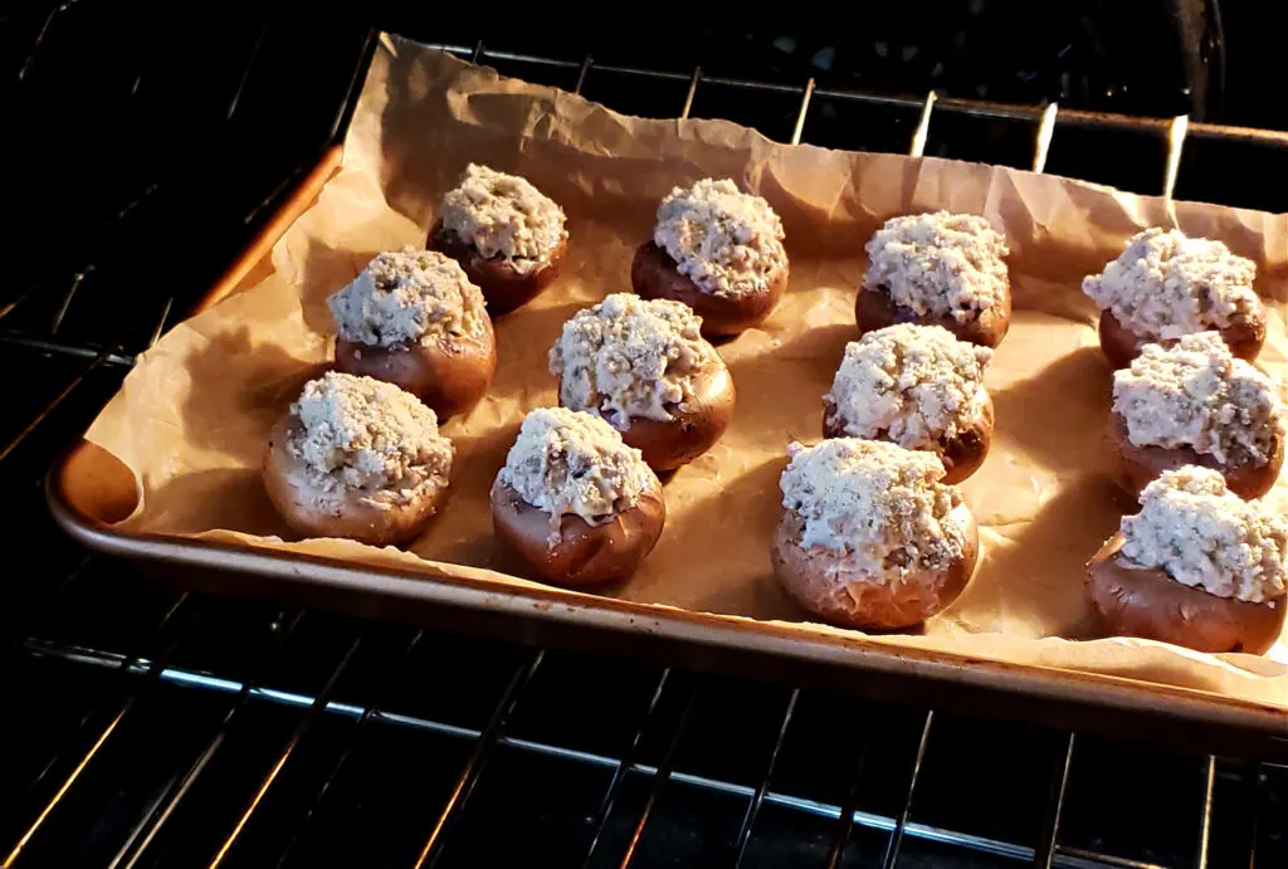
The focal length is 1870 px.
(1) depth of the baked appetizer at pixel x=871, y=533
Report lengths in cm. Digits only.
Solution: 48.5
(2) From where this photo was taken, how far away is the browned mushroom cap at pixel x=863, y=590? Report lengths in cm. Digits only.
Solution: 48.5
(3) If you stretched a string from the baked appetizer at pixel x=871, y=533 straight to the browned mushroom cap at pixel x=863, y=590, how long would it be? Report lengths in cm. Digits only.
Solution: 1.5
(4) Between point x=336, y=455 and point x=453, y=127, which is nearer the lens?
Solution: point x=336, y=455
